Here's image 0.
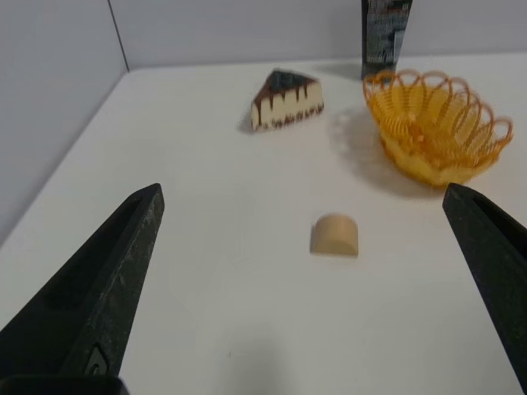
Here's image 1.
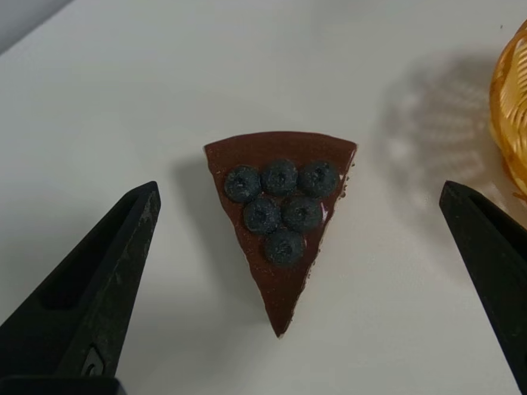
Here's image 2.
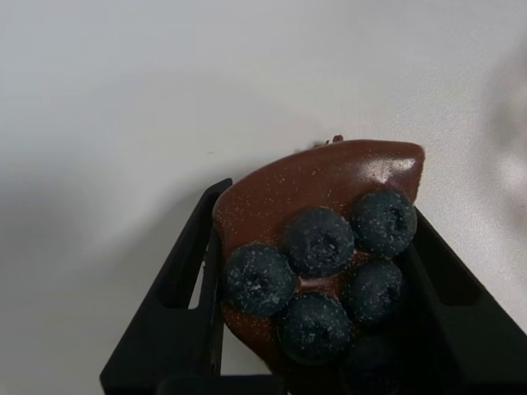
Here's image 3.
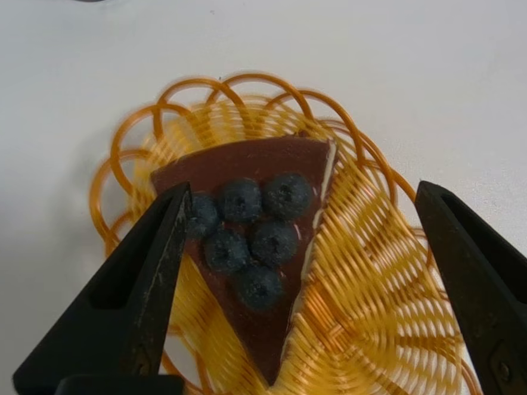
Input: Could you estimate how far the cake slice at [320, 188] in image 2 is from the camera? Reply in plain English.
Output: The cake slice at [320, 188] in image 2 sits 10.5 centimetres from the camera.
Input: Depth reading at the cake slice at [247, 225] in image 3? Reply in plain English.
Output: As far as I can tell, the cake slice at [247, 225] in image 3 is 13.7 centimetres from the camera.
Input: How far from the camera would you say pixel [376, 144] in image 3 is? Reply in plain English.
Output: The distance from the camera to pixel [376, 144] in image 3 is 22.6 centimetres.
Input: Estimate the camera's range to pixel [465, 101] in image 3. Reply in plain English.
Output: Pixel [465, 101] in image 3 has a depth from the camera of 23.5 centimetres.
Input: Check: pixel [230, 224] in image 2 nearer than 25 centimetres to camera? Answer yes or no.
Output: yes
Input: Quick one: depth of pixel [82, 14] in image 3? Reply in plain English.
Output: From the lens, pixel [82, 14] in image 3 is about 22.7 centimetres away.
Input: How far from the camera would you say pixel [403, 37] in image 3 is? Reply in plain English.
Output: Pixel [403, 37] in image 3 sits 24.1 centimetres from the camera.
